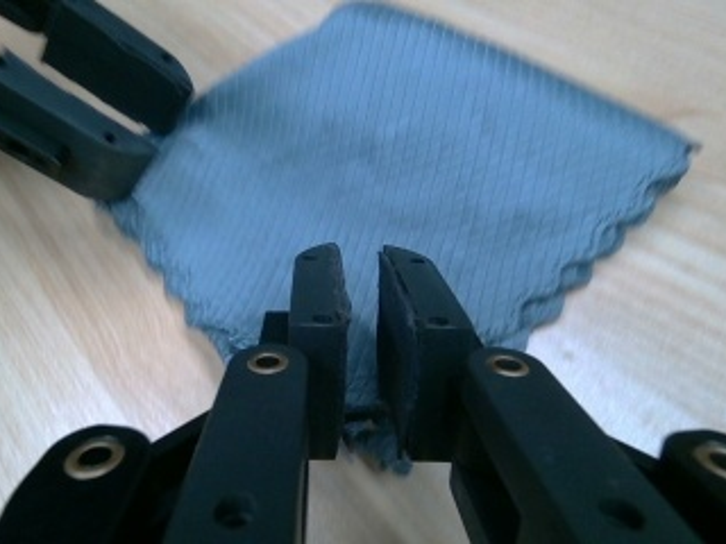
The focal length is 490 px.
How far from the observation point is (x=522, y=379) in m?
0.067

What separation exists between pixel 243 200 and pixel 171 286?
0.031m

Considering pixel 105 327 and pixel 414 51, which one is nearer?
pixel 105 327

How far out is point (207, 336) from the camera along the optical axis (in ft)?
0.395

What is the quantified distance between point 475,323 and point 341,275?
35mm

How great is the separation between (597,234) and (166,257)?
0.115m

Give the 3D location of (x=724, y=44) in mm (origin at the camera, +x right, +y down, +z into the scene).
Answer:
(115, -73, 167)

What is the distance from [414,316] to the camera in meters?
0.077

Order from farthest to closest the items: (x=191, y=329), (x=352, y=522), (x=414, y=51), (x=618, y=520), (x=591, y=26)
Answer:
1. (x=591, y=26)
2. (x=414, y=51)
3. (x=191, y=329)
4. (x=352, y=522)
5. (x=618, y=520)

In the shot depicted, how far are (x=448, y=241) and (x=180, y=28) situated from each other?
152 millimetres

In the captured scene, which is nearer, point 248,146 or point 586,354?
point 586,354

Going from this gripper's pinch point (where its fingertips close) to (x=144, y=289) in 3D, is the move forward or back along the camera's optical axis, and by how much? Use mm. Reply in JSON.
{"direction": "forward", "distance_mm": 20}

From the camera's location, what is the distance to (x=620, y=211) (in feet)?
0.434

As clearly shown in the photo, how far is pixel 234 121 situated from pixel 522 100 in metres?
0.084

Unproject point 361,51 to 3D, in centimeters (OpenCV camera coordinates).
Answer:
(-0.1, -6.9, 15.4)

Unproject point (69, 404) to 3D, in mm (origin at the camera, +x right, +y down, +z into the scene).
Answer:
(-74, 33, 117)

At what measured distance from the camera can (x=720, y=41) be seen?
16.8cm

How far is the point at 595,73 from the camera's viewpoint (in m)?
0.164

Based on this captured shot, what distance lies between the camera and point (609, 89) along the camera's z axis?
0.526 ft

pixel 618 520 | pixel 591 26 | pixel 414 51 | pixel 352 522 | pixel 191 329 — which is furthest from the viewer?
pixel 591 26

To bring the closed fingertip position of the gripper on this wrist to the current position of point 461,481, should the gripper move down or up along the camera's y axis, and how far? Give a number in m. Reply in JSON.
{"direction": "down", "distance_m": 0.023}

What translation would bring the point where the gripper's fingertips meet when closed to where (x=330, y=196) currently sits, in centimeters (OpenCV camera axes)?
(-0.8, -2.7, 1.7)

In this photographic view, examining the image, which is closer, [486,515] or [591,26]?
[486,515]

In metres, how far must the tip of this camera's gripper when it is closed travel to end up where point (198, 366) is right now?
0.044

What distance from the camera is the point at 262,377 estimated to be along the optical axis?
0.212 ft

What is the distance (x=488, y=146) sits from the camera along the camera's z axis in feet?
0.464

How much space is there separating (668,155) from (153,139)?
0.484 feet
